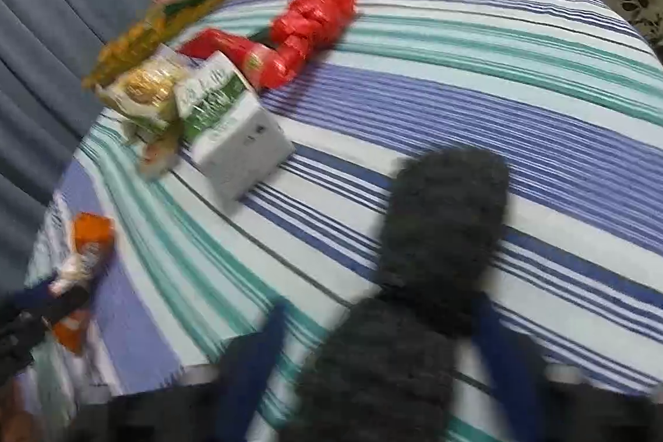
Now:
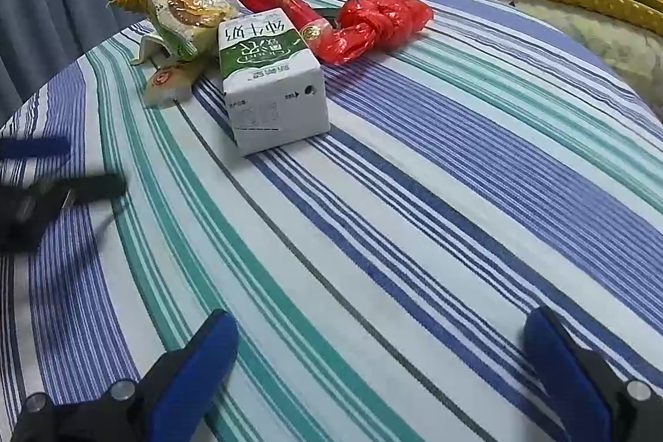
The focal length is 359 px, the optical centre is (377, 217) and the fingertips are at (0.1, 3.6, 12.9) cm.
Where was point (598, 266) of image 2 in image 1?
[561, 196]
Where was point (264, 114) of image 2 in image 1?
[234, 164]
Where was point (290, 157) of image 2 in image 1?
[270, 187]
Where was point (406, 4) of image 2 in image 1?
out of view
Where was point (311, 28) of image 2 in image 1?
[252, 57]
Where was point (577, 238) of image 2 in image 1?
[534, 174]
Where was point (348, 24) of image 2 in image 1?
[282, 40]
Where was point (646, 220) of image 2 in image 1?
[609, 129]
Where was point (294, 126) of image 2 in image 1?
[263, 161]
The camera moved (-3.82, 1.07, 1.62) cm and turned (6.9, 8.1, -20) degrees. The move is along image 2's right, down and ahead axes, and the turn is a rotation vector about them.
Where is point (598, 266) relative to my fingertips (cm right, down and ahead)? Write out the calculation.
In image 1: (561, 196)
Lens distortion: too large to triangulate
Estimated depth: about 12.6 cm
Right of the camera: about 9.1 cm
Down from the camera: about 2.0 cm
From the fingertips = (right, down, depth) - fingertips = (9.1, 2.0, 12.6) - (0.1, 3.6, 12.9) = (9.0, -1.6, -0.3) cm
Is that point where the fingertips would close? no
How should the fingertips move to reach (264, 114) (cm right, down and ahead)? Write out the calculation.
In image 1: (234, 164)
Lens distortion: small
Without the rotation = (234, 164) rotated by (-6.9, -8.1, 20) degrees = (197, 148)
Shift in x = 197 - 264 = -67 px
Pixels from centre = 197 - 377 = -180 px
Depth = (focal length * move right - pixels from centre * move ahead) / shift = (359 * (-3.82) - (-180) * 1.62) / (-67) = (-1371.38 - (-291.6)) / (-67) = -1079.78 / (-67) = 16.1 cm
Right of the camera: about -5.4 cm
Down from the camera: about -4.9 cm
From the fingertips = (right, down, depth) - fingertips = (-5.4, -4.9, 16.1) - (0.1, 3.6, 12.9) = (-5.5, -8.5, 3.2) cm
Is that point where the fingertips would close? no
